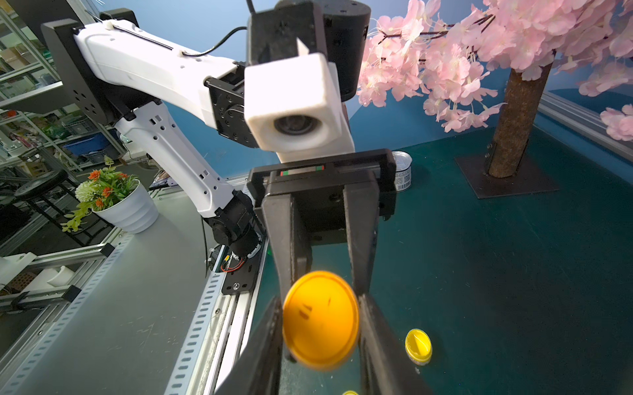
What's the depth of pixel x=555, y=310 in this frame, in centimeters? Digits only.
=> 31.0
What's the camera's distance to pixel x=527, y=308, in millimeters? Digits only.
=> 320
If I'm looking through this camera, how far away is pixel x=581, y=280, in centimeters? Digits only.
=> 32.8
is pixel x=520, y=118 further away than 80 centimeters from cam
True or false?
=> False.
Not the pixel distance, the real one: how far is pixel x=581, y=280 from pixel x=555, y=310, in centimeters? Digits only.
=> 6.8
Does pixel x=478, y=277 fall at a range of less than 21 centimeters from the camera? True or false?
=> False.
